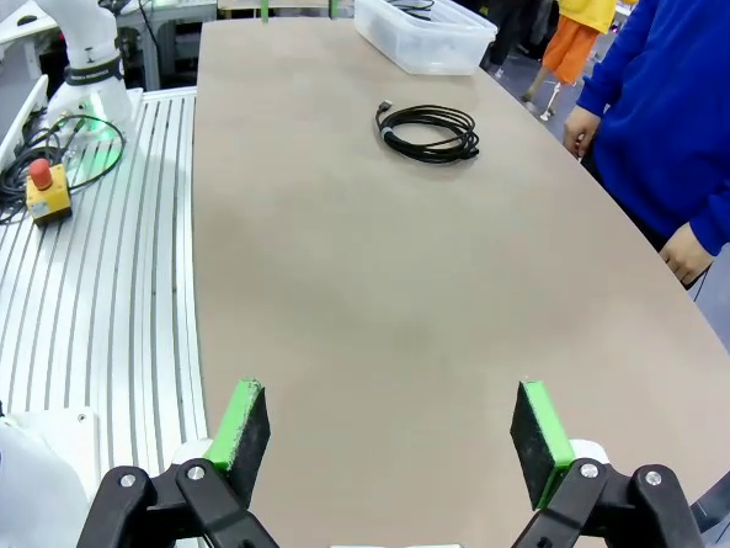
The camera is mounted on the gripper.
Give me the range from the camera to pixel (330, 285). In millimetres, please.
around 429 millimetres
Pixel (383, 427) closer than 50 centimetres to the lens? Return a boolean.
true
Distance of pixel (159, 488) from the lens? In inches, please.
around 3.6 inches
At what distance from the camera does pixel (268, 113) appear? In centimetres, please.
around 63.6 centimetres
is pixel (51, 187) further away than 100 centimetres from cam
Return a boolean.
false
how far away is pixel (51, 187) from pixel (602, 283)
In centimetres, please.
around 82.2 centimetres
